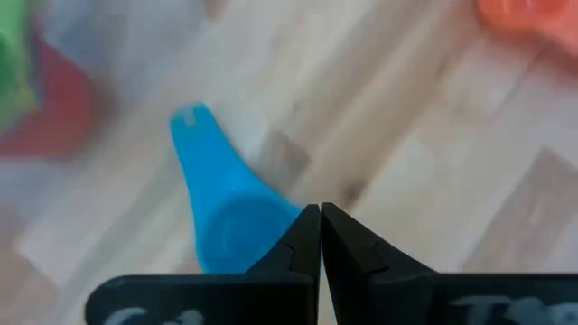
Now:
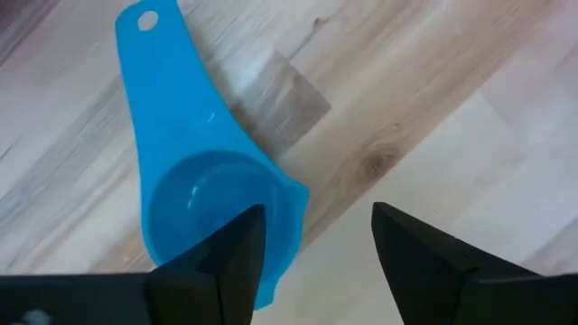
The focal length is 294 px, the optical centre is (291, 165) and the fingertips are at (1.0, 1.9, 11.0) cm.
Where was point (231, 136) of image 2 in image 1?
[251, 185]
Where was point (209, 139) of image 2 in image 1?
[237, 189]
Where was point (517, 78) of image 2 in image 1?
[432, 126]
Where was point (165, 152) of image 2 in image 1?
[209, 201]
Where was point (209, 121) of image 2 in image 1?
[237, 177]
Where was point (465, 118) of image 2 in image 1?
[405, 155]
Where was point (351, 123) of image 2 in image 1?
[328, 168]
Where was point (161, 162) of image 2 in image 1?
[207, 206]
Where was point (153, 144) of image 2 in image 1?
[201, 197]
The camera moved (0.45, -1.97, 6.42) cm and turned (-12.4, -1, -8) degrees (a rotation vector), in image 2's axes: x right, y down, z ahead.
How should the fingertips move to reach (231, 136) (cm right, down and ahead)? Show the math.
Same point in image 1: (251, 185)
Lens distortion: small
Corrected for the turn = (251, 185) rotated by (12.4, 1, 8) degrees = (258, 116)
Disparity in x = 258 - 231 = 27 px
Pixels from centre = 258 - 291 = -33 px
Depth = (focal length * move right - pixels from centre * move ahead) / disparity = (294 * 0.45 - (-33) * 6.42) / 27 = (132.3 - (-211.86)) / 27 = 344.16 / 27 = 12.7 cm
Right of the camera = (x - centre x) * depth / focal length = (231 - 291) * 12.7 / 294 = -2.6 cm
Down from the camera = (y - centre y) * depth / focal length = (136 - 165) * 12.7 / 294 = -1.3 cm
From the fingertips = (right, down, depth) - fingertips = (-2.6, -1.3, 12.7) - (1.0, 1.9, 11.0) = (-3.6, -3.2, 1.7) cm
Would closing now pinch that exact spot? no
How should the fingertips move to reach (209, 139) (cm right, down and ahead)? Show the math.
Same point in image 1: (237, 189)
Lens distortion: small
Corrected for the turn = (237, 189) rotated by (12.4, 1, 8) degrees = (243, 118)
Disparity in x = 243 - 209 = 34 px
Pixels from centre = 243 - 291 = -48 px
Depth = (focal length * move right - pixels from centre * move ahead) / disparity = (294 * 0.45 - (-48) * 6.42) / 34 = (132.3 - (-308.16)) / 34 = 440.46 / 34 = 13.0 cm
Right of the camera = (x - centre x) * depth / focal length = (209 - 291) * 13.0 / 294 = -3.6 cm
Down from the camera = (y - centre y) * depth / focal length = (139 - 165) * 13.0 / 294 = -1.1 cm
From the fingertips = (right, down, depth) - fingertips = (-3.6, -1.1, 13.0) - (1.0, 1.9, 11.0) = (-4.6, -3.0, 2.0) cm
Would closing now pinch that exact spot? no
